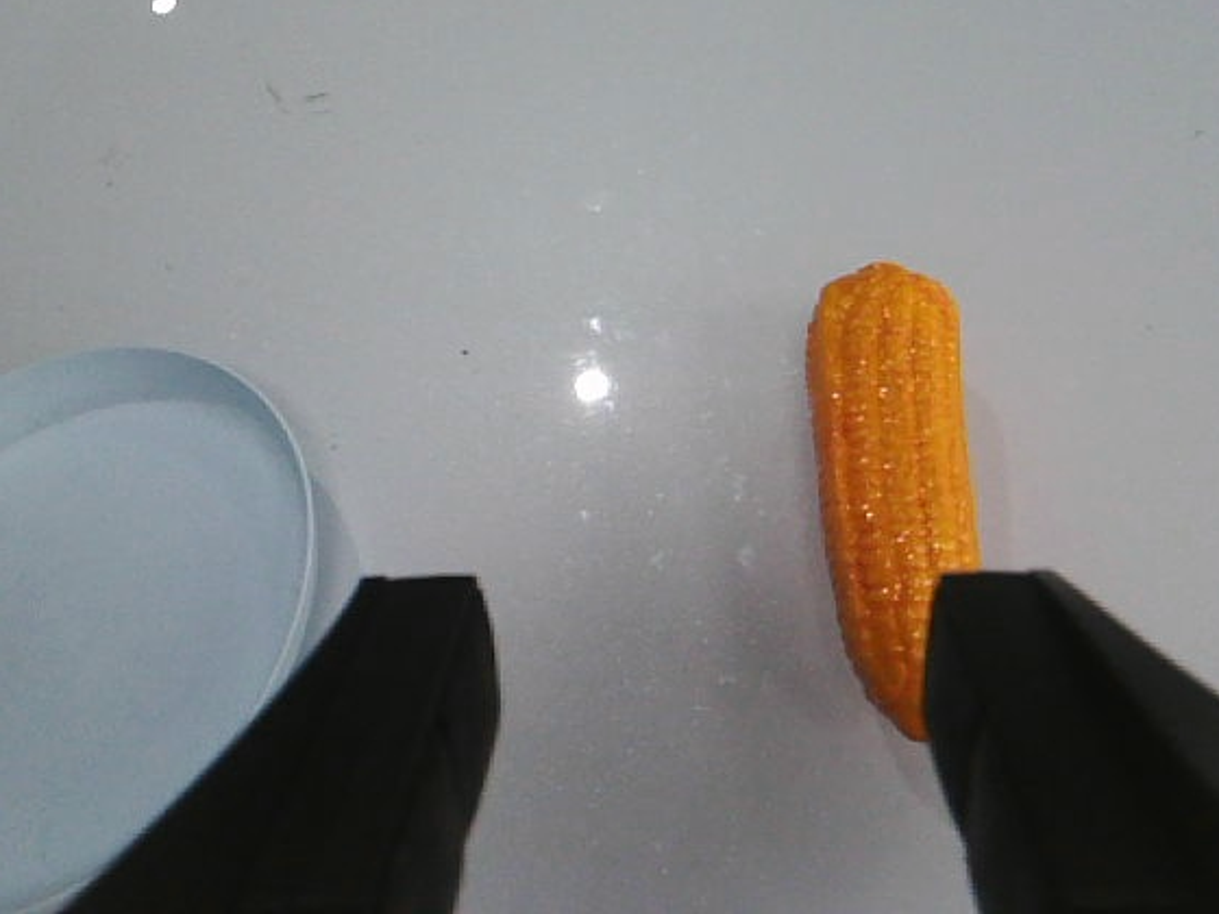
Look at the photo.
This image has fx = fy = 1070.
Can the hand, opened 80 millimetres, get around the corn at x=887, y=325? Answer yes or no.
yes
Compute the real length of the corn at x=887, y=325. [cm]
13.5 centimetres or so.
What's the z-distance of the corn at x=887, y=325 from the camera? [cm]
31.0 centimetres.
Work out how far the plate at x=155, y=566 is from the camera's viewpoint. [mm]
About 355 millimetres from the camera.
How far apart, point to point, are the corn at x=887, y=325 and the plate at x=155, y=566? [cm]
24.9 centimetres
